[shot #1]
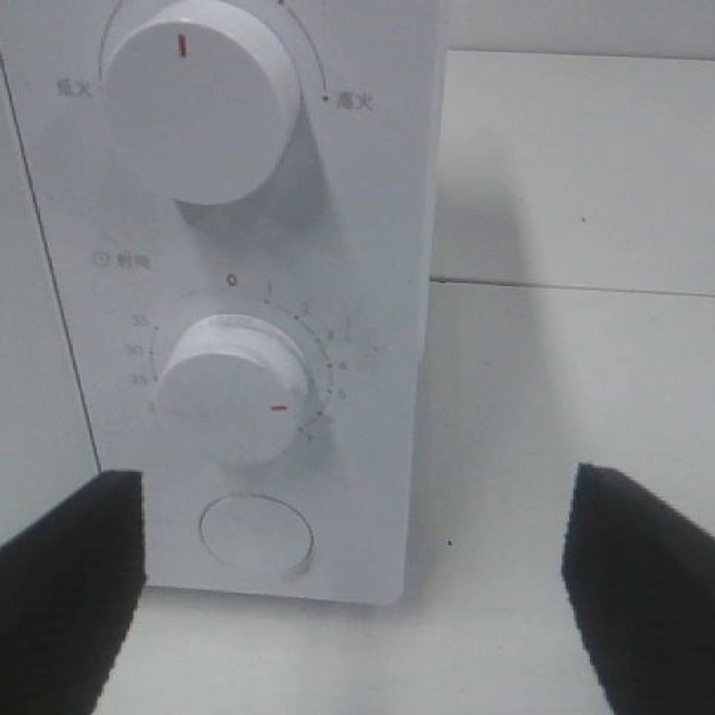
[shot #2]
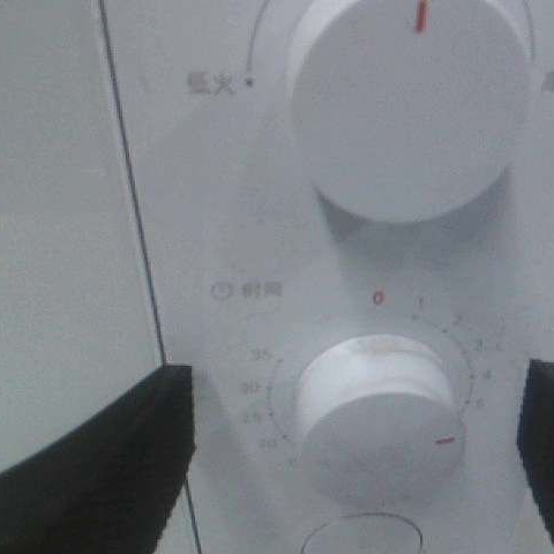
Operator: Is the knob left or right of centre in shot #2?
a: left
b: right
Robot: b
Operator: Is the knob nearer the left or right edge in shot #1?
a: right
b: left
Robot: b
